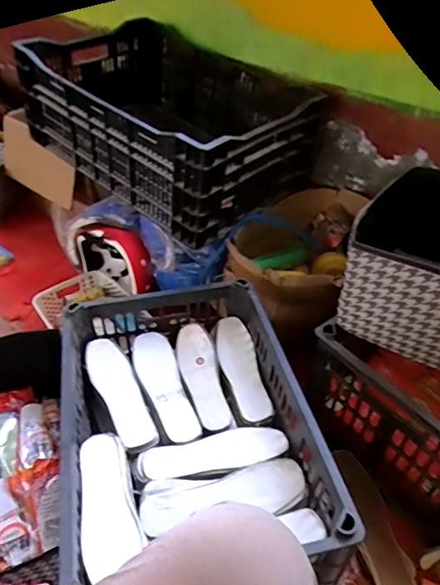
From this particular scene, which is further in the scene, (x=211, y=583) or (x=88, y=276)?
(x=88, y=276)

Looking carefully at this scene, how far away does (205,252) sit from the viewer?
1.003 m

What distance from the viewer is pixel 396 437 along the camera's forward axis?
765 millimetres

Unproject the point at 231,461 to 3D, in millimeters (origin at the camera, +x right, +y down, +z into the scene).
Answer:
(18, 255, 700)

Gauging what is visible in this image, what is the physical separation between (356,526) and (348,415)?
0.326 metres

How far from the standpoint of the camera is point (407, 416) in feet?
2.372

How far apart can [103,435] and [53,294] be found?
1.826 ft

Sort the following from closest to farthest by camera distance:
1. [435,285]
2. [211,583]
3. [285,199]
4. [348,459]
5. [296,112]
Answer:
[211,583] → [435,285] → [348,459] → [296,112] → [285,199]

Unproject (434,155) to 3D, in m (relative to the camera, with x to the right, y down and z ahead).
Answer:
(0.454, -0.290, 0.983)

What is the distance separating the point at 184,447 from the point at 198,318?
270 mm

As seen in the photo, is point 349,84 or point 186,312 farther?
point 349,84

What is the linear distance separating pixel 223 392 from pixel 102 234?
531mm

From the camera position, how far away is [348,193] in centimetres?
114.6

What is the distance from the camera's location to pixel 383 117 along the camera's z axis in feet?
3.306

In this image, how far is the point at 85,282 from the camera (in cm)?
117.5

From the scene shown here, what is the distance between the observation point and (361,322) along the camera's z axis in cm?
75.4

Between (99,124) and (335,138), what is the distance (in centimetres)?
53.3

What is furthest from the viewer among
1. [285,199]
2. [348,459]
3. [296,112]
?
[285,199]

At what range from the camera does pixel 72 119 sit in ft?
3.344

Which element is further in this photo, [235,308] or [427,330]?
[235,308]

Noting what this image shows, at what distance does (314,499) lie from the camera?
2.172 ft

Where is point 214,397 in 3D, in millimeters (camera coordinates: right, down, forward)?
(-10, 187, 822)

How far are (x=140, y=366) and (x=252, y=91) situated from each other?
72.5 centimetres
